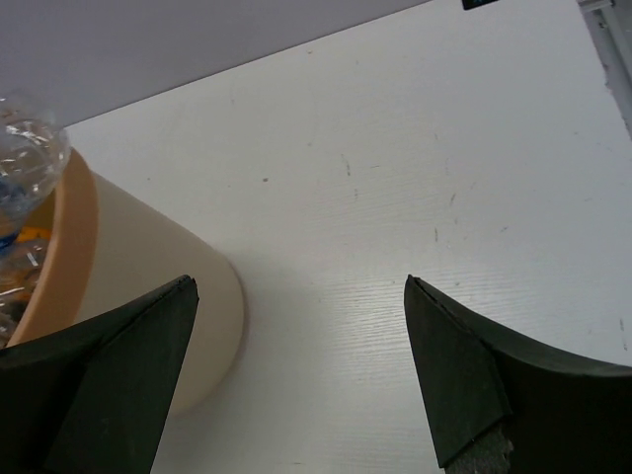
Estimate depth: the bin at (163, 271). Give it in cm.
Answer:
The bin at (163, 271) lies at roughly 31.5 cm from the camera.
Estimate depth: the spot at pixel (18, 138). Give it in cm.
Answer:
The spot at pixel (18, 138) lies at roughly 25.5 cm from the camera.
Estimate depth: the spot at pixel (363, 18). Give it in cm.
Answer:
The spot at pixel (363, 18) lies at roughly 52.7 cm from the camera.
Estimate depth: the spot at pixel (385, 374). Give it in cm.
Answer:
The spot at pixel (385, 374) lies at roughly 36.9 cm from the camera.
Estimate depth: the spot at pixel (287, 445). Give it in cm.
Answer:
The spot at pixel (287, 445) lies at roughly 38.0 cm from the camera.
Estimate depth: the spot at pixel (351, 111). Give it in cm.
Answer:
The spot at pixel (351, 111) lies at roughly 49.1 cm from the camera.
